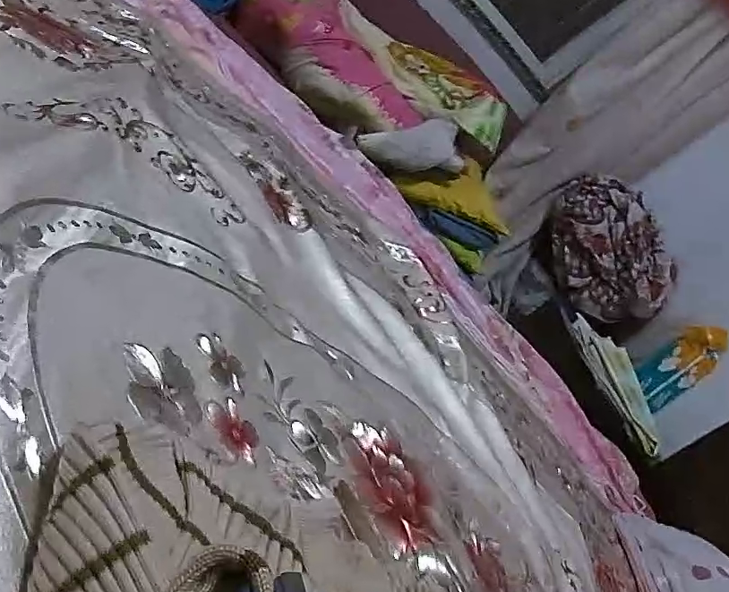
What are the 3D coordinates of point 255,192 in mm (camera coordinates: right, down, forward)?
(-93, -93, 581)

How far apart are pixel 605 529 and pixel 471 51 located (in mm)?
1559

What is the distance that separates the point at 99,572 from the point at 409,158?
1.52 meters

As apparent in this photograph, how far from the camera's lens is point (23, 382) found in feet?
0.73

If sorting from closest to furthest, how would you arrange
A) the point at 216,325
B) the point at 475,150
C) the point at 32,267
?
the point at 32,267
the point at 216,325
the point at 475,150

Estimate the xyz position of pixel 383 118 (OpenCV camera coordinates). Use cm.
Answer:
(5.4, -42.7, 157.5)

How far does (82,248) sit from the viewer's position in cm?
31.2

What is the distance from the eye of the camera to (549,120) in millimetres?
2029

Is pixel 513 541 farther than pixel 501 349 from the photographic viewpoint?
No

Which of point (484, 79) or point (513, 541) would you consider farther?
point (484, 79)

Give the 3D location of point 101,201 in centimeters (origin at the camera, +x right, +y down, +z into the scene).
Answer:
(-14.5, -5.8, 35.6)

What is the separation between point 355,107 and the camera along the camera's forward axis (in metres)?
1.55

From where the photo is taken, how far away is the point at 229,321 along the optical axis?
1.313 ft

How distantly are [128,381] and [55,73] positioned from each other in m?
0.28

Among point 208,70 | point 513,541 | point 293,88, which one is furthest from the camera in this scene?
point 293,88

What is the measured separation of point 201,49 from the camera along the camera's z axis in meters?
0.79

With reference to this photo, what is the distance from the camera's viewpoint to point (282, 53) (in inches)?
60.26

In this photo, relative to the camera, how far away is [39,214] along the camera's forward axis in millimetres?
297

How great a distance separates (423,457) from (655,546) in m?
0.71

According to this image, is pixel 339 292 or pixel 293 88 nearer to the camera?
pixel 339 292

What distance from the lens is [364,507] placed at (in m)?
0.40

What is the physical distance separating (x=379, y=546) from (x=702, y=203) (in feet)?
7.17

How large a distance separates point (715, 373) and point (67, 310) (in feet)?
6.45
